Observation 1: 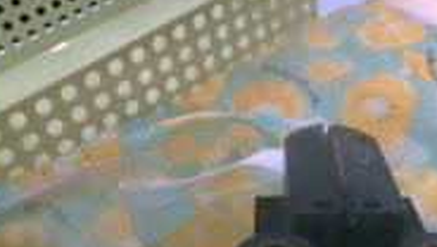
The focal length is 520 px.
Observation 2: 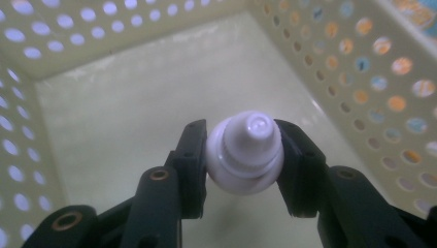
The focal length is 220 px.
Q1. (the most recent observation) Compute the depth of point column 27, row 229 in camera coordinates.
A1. Looks like 0.101 meters.

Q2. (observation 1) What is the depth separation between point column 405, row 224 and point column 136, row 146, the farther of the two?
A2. I'd say 0.240 meters.

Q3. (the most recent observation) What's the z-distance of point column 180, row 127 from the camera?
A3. Depth: 0.164 meters.

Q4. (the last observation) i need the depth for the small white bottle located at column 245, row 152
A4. It's 0.074 meters away.

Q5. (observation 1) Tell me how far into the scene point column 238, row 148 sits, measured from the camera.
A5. 0.311 meters from the camera.

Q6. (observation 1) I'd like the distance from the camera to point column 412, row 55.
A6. Estimated at 0.316 meters.

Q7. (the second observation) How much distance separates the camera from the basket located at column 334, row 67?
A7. 0.153 meters, roughly.

